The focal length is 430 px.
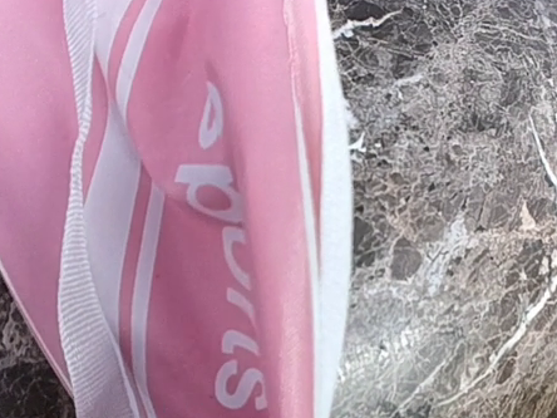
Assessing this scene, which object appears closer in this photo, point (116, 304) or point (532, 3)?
point (116, 304)

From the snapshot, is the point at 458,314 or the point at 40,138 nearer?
the point at 40,138

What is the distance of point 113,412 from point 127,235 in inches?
2.31

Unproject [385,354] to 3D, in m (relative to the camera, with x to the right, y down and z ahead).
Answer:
(0.043, 0.058, 0.162)

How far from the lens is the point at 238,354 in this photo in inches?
4.73

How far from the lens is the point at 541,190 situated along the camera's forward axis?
0.680 ft

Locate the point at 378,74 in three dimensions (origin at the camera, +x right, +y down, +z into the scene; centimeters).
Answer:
(4.4, -5.9, 18.1)

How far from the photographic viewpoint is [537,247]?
20.0 cm

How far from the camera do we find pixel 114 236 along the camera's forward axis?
0.130 m

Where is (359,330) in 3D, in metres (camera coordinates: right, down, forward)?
(0.031, 0.047, 0.160)

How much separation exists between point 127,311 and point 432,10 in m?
0.200

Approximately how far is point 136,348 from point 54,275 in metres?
0.035

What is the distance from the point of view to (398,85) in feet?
0.602

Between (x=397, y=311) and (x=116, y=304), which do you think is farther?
(x=397, y=311)

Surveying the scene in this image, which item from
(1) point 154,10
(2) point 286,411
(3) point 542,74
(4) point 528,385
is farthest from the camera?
(3) point 542,74

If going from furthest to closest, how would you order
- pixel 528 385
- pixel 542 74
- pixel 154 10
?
pixel 542 74 → pixel 528 385 → pixel 154 10

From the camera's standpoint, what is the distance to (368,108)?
0.176 metres

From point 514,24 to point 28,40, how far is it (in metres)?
0.260

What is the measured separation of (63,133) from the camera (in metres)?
0.130

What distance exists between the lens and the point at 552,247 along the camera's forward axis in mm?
205

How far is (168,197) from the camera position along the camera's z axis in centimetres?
12.7

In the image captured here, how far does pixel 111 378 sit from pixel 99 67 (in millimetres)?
103

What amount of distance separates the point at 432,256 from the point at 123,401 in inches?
5.29
